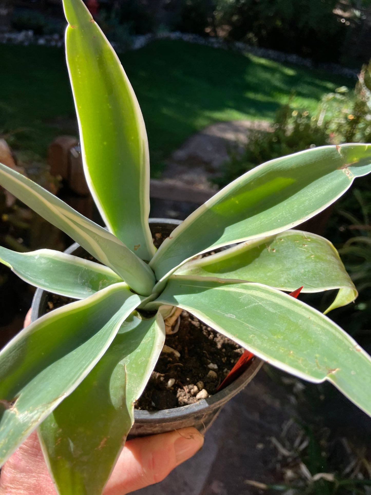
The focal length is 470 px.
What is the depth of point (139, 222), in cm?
31.7
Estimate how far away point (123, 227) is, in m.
0.316
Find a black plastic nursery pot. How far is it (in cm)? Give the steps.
Location: (175, 414)
Endpoints: (74, 244), (207, 428)
Size in the image = sqrt((207 - 74)^2 + (428 - 244)^2) = 227 px
Actual size ≈ 14.9 cm
Depth = focal length * actual size / size in the image = 470 * 14.9 / 227 = 30.9 cm
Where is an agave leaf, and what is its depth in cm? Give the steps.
Location: (281, 264)
Endpoints: (177, 270), (344, 270)
Size in the image = 344 - 177 = 167 px
Actual size ≈ 10.7 cm
Depth = focal length * actual size / size in the image = 470 * 10.7 / 167 = 30.1 cm
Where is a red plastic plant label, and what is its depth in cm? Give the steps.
Location: (245, 358)
Endpoints: (219, 391), (302, 286)
Size in the image = sqrt((302 - 219)^2 + (391 - 286)^2) = 134 px
Actual size ≈ 8.6 cm
Depth = focal length * actual size / size in the image = 470 * 8.6 / 134 = 30.2 cm
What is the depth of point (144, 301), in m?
0.300
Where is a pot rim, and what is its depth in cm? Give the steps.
Location: (187, 408)
Endpoints: (64, 252), (220, 406)
Size in the image = sqrt((220 - 64)^2 + (406 - 252)^2) = 219 px
Actual size ≈ 13.9 cm
Depth = focal length * actual size / size in the image = 470 * 13.9 / 219 = 29.8 cm
